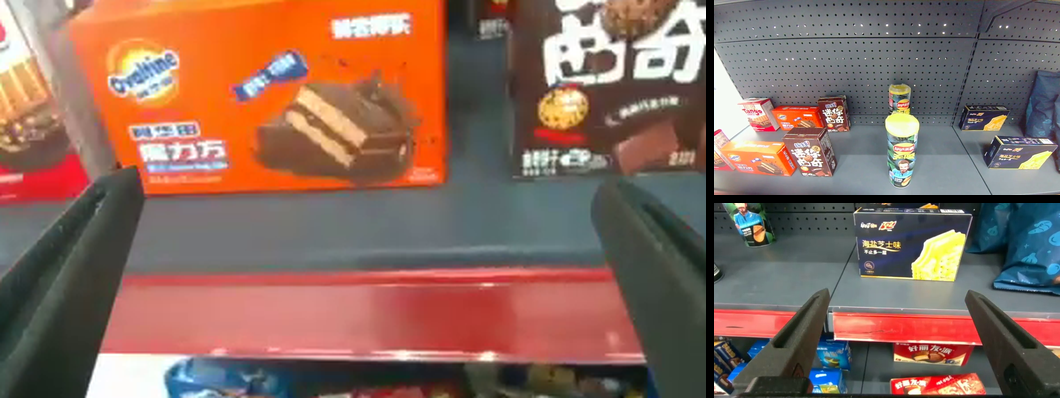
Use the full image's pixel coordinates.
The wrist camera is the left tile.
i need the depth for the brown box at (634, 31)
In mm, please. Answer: 252 mm
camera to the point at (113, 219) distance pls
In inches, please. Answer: 4.2 in
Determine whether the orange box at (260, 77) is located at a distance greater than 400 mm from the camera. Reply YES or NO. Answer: NO
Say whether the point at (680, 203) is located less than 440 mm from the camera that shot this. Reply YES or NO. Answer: YES
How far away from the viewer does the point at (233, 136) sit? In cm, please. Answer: 28.9 cm
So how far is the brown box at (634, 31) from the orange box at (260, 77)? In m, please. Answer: 0.161 m
